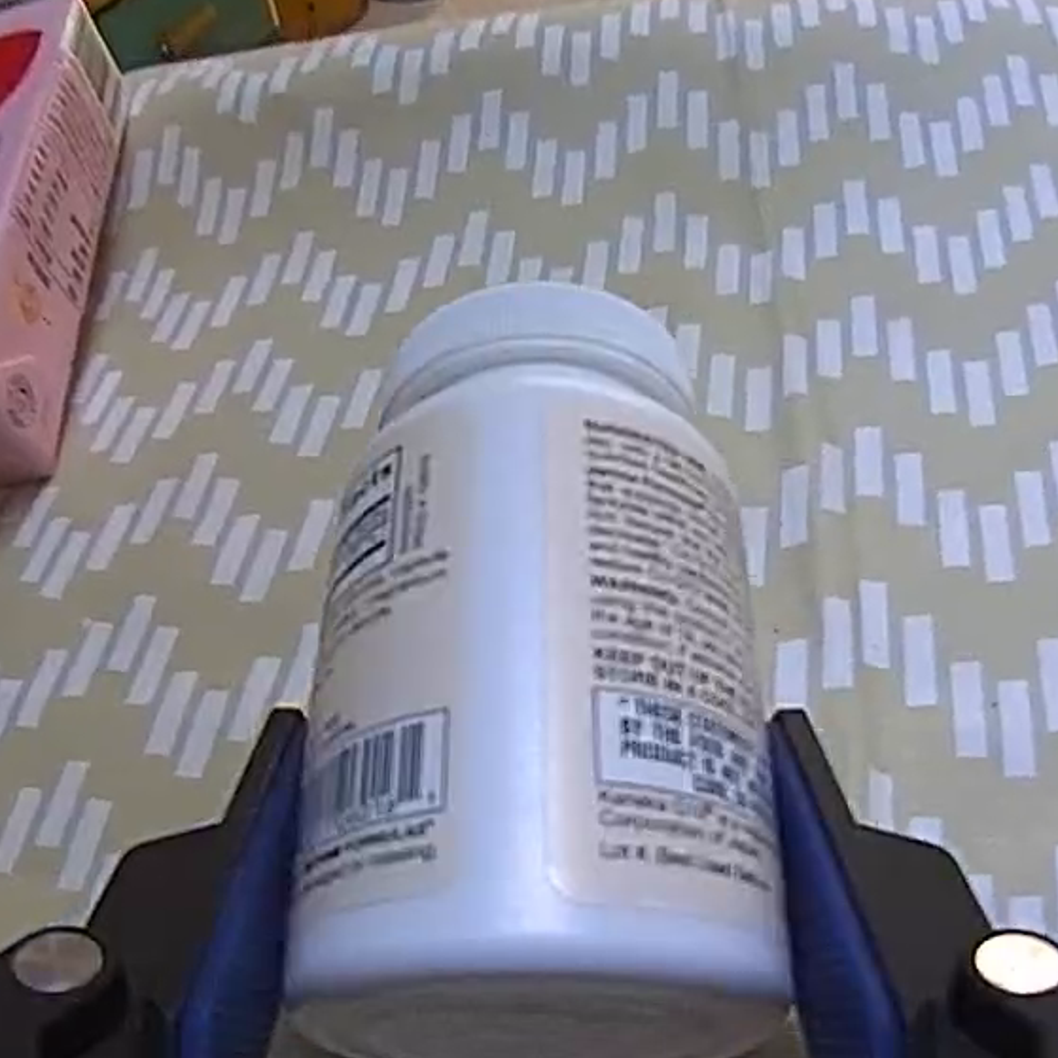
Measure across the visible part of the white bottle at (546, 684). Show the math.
True span ≈ 4.0 cm
Endpoints: (317, 684), (754, 684)
Span in the image = 754 − 317 = 437 px
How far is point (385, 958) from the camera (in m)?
0.08
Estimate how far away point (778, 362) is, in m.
0.21
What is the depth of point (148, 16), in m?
1.68
